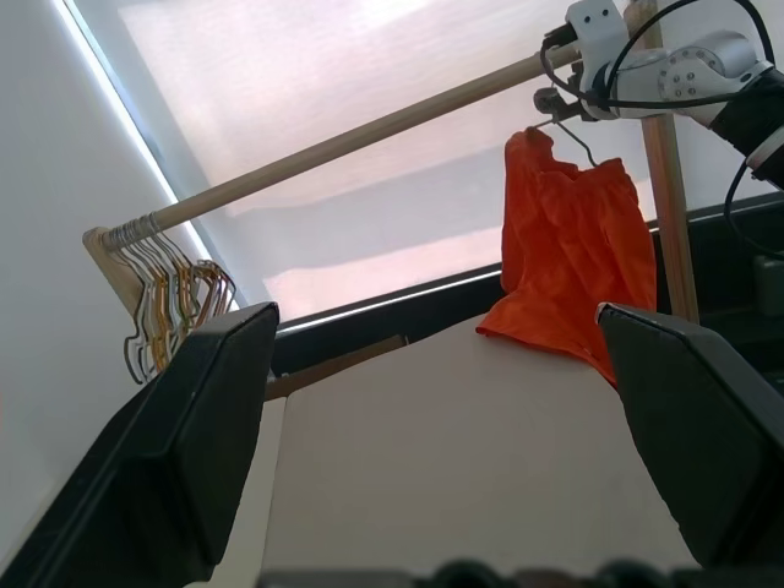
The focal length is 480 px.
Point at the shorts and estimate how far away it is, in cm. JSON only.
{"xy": [570, 250], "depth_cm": 59.5}
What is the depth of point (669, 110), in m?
0.401
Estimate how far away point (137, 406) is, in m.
0.067
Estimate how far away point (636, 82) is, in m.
0.416
